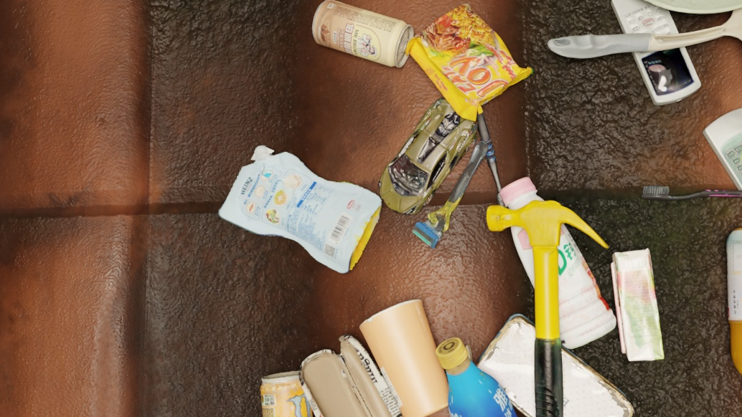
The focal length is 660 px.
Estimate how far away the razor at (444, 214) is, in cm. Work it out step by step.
Edge pixels: (487, 145), (421, 240)
Physical size across the view ≈ 14.1 cm
Apparent size = √((487 − 421)² + (240 − 145)²) = 116 px
Depth = focal length × physical size / apparent size = 660 × 14.1 / 116 = 80.2 cm
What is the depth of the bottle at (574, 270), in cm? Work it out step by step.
Edge pixels: (512, 182), (594, 341)
Physical size across the view ≈ 20.6 cm
Apparent size = √((594 − 512)² + (341 − 182)²) = 179 px
Depth = focal length × physical size / apparent size = 660 × 20.6 / 179 = 76.0 cm
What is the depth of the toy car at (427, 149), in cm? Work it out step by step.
Edge pixels: (457, 114), (389, 208)
Physical size across the view ≈ 14.2 cm
Apparent size = √((457 − 389)² + (208 − 114)²) = 116 px
Depth = focal length × physical size / apparent size = 660 × 14.2 / 116 = 80.8 cm
